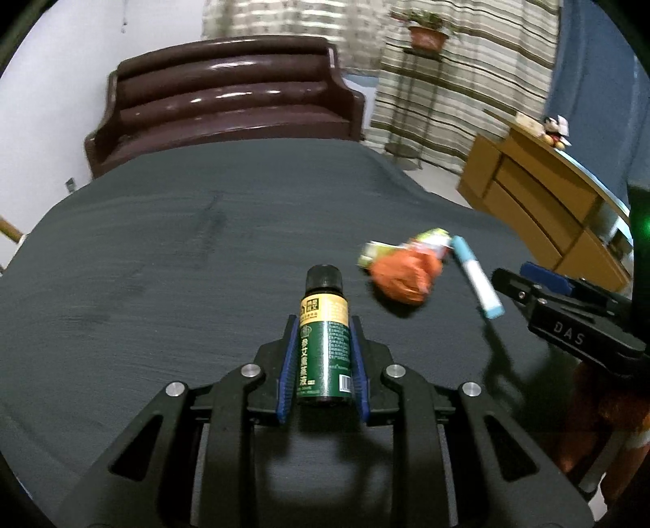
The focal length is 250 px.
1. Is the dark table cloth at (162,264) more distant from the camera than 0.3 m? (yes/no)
No
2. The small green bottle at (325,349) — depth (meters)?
0.096 m or so.
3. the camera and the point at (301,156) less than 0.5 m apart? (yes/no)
Yes
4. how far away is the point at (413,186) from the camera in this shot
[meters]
That's 0.381 m.
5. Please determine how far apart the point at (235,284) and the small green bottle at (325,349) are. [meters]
Just about 0.107 m.
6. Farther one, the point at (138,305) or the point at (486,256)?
The point at (486,256).
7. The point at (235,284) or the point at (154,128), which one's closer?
The closer one is the point at (235,284).
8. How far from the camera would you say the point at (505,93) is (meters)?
Roughly 1.130 m from the viewpoint.
